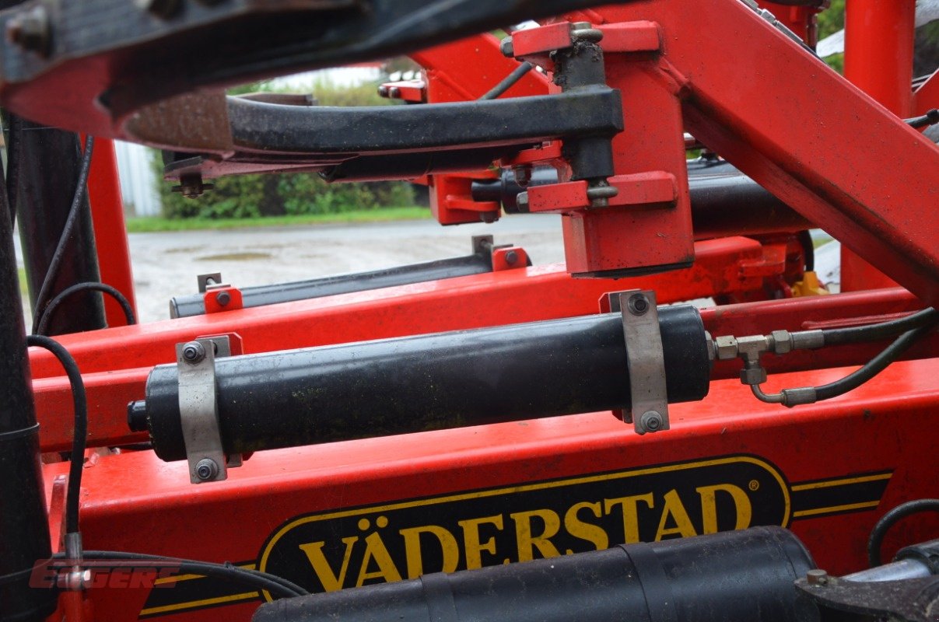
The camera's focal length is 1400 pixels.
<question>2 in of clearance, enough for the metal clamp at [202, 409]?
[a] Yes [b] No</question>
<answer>a</answer>
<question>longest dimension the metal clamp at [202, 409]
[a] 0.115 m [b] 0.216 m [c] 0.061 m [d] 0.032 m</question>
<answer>a</answer>
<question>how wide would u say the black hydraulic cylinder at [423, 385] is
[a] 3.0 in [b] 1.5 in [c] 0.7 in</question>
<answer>a</answer>
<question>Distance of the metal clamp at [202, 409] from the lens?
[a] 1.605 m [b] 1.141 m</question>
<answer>b</answer>
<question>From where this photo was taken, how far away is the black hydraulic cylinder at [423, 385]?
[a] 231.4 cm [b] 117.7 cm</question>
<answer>b</answer>
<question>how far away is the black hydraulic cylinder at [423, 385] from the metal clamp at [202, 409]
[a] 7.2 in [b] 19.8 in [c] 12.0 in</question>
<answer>a</answer>
